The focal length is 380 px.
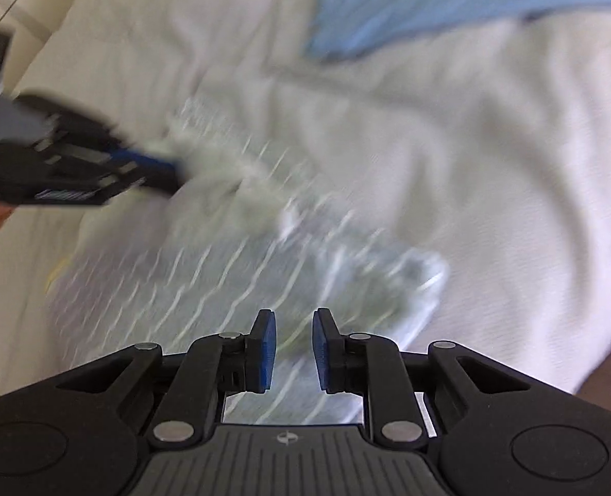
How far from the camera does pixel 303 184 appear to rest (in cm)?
24.8

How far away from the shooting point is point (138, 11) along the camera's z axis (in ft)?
1.650

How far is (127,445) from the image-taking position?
51mm

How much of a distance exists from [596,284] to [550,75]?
0.436 feet

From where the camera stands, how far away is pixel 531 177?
0.190m

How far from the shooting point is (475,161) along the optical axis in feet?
0.691

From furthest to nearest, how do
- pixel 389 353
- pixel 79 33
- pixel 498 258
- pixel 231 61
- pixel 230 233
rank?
1. pixel 79 33
2. pixel 231 61
3. pixel 230 233
4. pixel 498 258
5. pixel 389 353

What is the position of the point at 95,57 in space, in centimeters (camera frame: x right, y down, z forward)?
(-37.7, -34.2, 56.0)

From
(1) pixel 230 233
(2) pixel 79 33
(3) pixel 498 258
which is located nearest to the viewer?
(3) pixel 498 258

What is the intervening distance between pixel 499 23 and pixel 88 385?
31.6 cm

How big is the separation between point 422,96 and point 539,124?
0.083m

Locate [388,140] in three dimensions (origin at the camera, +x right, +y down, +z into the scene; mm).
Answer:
(55, -71, 245)

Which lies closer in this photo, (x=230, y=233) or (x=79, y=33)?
(x=230, y=233)

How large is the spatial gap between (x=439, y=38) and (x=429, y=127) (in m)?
0.081

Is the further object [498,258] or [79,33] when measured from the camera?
[79,33]

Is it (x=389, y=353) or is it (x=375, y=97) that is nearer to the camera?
(x=389, y=353)

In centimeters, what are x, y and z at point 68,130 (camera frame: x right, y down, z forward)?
(-15.6, -7.7, 21.2)

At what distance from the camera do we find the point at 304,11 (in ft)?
1.134

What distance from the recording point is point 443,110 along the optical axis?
22.9cm

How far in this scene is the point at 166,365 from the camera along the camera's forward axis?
8.5 cm

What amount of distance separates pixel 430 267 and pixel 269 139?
16.1 centimetres

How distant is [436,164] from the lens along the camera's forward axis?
0.224 meters

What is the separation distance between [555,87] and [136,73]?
1.628 feet
